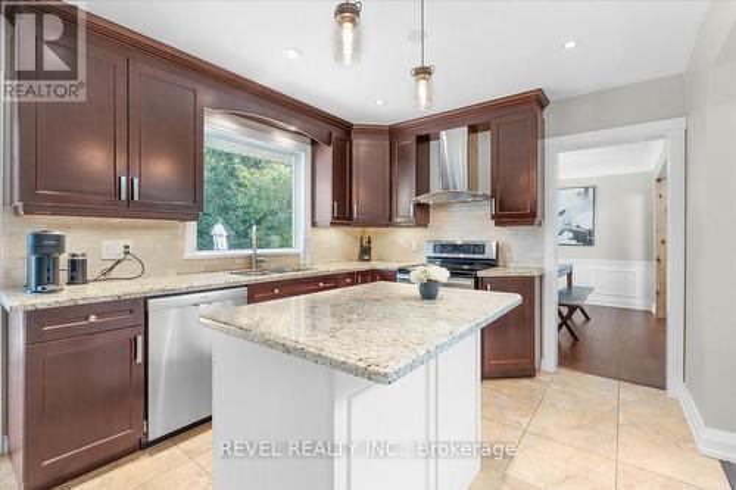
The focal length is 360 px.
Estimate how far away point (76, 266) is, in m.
2.178
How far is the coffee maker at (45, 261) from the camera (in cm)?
190.0
